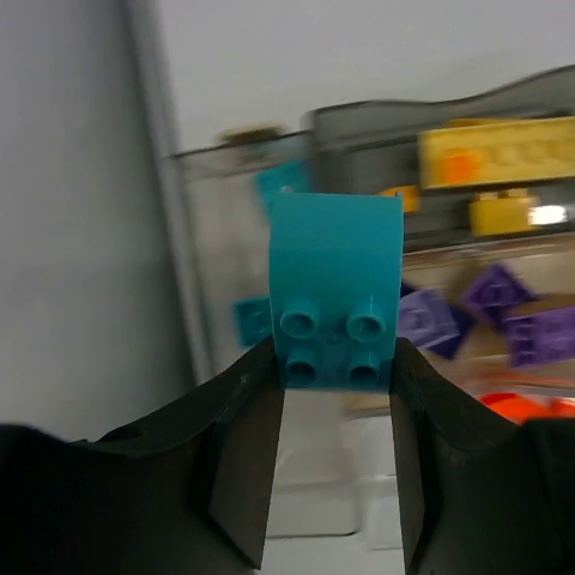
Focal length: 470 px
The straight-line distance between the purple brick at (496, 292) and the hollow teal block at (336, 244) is 0.188 m.
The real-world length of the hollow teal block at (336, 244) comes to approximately 0.052 m.
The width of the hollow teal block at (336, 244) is 0.031 m.
